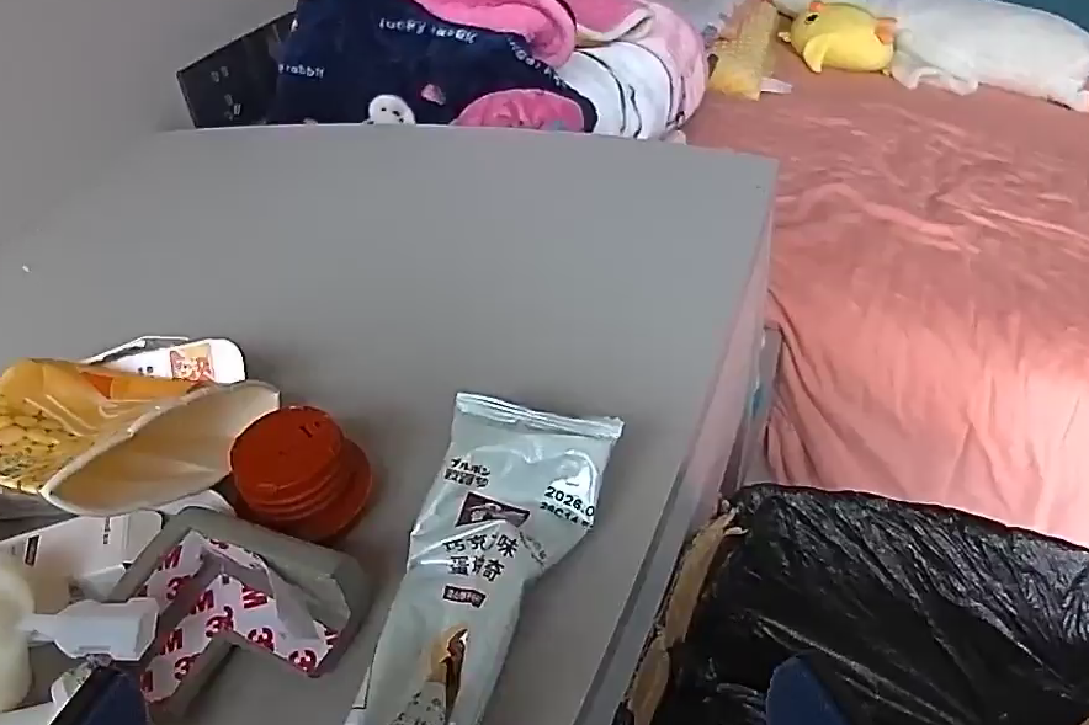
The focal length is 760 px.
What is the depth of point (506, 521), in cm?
20.3
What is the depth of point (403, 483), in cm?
24.8
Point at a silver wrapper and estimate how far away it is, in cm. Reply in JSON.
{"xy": [457, 602], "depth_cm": 19.5}
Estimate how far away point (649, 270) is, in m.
0.309
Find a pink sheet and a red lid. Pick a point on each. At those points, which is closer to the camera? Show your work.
Pink sheet: at (1048, 316), depth ≈ 64.9 cm
Red lid: at (303, 470), depth ≈ 21.6 cm
Compare the depths: 21.6 < 64.9
Answer: red lid
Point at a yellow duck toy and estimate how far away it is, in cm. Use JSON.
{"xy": [839, 33], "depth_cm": 109.3}
